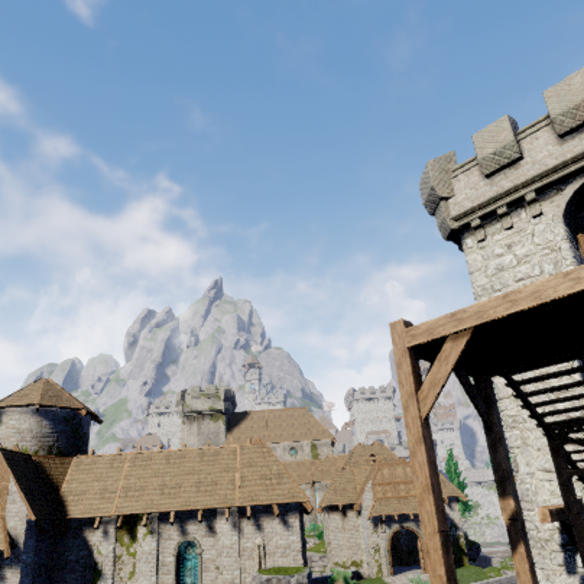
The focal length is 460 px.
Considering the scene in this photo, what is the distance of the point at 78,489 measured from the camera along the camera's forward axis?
22.3 m

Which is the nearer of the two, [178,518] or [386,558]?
[178,518]

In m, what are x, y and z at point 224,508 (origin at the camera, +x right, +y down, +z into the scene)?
(-3.27, 10.55, 21.20)

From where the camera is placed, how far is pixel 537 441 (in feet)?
47.3

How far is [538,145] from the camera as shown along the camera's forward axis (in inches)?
681

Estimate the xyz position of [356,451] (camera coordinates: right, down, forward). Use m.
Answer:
(7.12, 18.03, 49.76)

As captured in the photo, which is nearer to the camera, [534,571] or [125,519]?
[534,571]

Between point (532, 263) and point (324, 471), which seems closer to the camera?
point (532, 263)

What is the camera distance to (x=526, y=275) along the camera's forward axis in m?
16.6

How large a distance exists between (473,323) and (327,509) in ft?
129

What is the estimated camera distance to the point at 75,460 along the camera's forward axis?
24.0 m

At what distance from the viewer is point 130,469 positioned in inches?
919

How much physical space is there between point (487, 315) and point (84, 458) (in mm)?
24044

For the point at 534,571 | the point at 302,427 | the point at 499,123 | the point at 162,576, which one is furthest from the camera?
the point at 302,427

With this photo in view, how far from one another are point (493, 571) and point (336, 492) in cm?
1415

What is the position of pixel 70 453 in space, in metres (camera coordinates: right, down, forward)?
(-12.35, 9.06, 24.56)

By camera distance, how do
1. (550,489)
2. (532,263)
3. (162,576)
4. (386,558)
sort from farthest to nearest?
(386,558)
(162,576)
(532,263)
(550,489)

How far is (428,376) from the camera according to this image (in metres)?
7.05

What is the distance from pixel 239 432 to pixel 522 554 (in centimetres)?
6004

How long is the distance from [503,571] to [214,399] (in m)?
42.3

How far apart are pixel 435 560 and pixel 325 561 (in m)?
42.6

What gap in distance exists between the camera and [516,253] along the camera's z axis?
1710 centimetres

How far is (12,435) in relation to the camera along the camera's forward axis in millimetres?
23443
